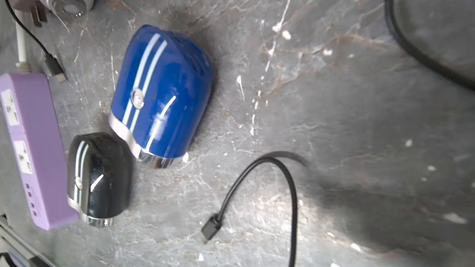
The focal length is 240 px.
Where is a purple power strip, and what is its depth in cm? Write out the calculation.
Pixel: (24, 90)
Opposite edges: (15, 154), (62, 142)
Span in the image = √((62 - 15)² + (154 - 142)²) = 49 px
Physical span ≈ 5.1 cm
Depth = focal length × physical span / span in the image = 240 × 5.1 / 49 = 25.0 cm
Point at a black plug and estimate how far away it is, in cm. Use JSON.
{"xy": [211, 226], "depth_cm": 16.3}
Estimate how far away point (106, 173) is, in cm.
18.8
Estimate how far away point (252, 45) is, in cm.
12.6
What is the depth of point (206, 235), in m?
0.167
